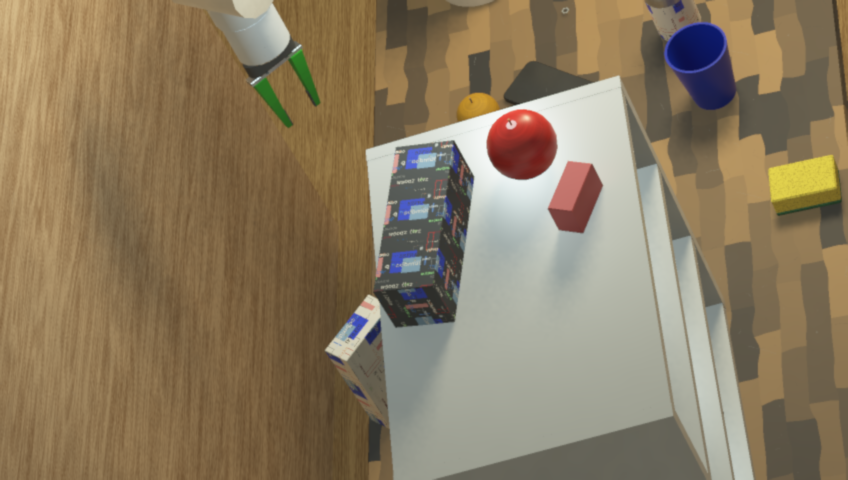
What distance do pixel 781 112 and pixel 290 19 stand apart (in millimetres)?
1487

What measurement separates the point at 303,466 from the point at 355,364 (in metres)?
0.778

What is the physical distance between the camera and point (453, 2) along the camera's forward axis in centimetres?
412.7

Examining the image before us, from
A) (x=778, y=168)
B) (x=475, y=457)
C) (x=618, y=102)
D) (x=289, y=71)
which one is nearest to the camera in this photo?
(x=475, y=457)

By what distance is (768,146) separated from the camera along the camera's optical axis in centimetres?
379.2

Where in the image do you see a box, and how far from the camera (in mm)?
(424, 234), 3191 mm

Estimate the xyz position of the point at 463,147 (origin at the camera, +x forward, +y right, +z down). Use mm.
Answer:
(3344, 46, -107)

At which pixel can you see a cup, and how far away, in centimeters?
(702, 64), 387.4 centimeters

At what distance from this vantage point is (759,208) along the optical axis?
12.266 feet

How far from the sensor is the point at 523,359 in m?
3.137

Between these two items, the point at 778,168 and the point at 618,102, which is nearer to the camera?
the point at 618,102

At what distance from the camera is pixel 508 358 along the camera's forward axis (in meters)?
3.145

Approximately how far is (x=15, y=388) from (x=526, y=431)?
69.7 cm

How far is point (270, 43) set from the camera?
3744mm

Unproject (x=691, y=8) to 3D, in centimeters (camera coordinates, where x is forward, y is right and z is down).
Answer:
(390.2, 36.0, -31.2)

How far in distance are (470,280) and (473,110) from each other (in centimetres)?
74.1

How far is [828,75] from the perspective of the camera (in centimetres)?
382.7

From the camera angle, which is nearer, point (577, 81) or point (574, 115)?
point (574, 115)

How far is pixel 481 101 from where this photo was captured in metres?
3.938
